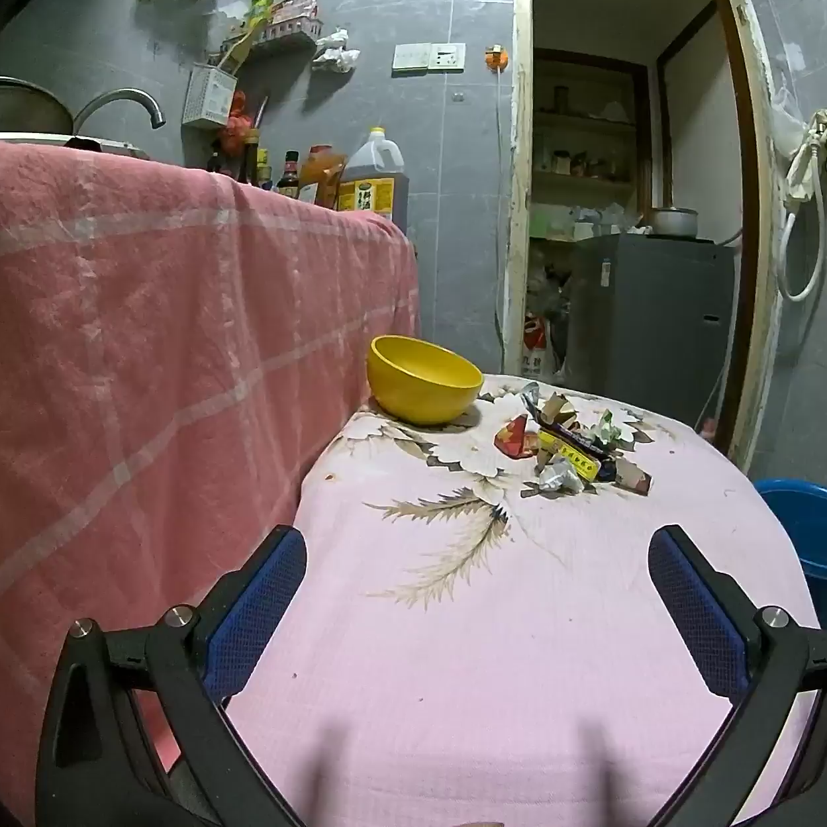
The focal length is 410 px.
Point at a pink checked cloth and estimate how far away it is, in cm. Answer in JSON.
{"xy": [156, 338], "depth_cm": 14.6}
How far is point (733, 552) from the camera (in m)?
0.27
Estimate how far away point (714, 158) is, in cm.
121.2
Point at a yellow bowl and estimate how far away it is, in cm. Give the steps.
Pixel: (421, 383)
Opposite edges: (367, 361), (470, 402)
Size in pixels = √((470 − 367)² + (402 − 361)²) = 111 px
Physical size ≈ 12.1 cm
Depth = focal length × physical size ÷ size in pixels = 410 × 12.1 ÷ 111 = 44.7 cm
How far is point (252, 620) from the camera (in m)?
0.07
